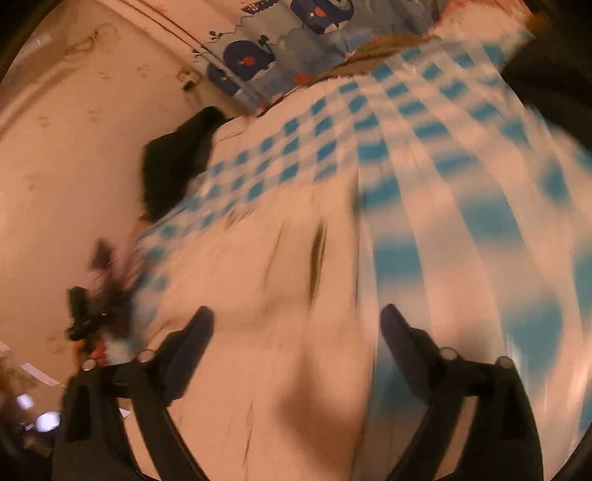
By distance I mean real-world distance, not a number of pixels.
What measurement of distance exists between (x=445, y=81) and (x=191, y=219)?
2.816 ft

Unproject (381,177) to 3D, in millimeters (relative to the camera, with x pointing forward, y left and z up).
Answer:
(286, -114, 97)

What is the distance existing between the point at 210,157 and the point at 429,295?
2.969 ft

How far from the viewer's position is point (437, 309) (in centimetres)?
14.8

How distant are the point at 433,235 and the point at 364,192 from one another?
0.129m

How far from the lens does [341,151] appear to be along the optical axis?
15.56 inches

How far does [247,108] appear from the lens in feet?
2.959

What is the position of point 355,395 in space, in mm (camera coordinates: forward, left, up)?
(148, -45, -115)

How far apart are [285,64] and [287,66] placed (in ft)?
0.044

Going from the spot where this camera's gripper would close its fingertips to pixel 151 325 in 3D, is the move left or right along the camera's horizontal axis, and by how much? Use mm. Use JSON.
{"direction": "left", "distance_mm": 417}

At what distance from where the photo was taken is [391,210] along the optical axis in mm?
241

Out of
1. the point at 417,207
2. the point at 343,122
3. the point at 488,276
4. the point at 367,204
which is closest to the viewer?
the point at 488,276

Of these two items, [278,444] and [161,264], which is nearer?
[278,444]

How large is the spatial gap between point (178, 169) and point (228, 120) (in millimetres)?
324

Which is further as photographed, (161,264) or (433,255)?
(161,264)

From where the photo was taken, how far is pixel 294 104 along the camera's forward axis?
2.105 ft

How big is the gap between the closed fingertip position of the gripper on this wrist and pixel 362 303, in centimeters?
9.1

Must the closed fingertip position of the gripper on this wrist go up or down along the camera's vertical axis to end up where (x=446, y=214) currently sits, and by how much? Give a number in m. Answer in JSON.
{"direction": "up", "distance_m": 0.070}

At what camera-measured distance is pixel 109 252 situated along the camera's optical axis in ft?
1.978

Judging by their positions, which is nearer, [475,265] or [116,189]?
[475,265]

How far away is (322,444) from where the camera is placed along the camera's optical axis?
136mm

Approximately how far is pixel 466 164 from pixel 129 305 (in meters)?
0.868

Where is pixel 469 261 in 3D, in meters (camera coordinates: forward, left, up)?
(0.146, -0.139, -0.010)

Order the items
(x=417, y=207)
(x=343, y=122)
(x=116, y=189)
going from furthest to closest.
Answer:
1. (x=116, y=189)
2. (x=343, y=122)
3. (x=417, y=207)

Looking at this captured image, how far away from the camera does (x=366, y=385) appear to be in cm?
14.9

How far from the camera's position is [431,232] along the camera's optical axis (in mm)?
189

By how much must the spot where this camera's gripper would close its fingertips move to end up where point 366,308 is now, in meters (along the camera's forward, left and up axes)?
(0.064, -0.060, -0.017)
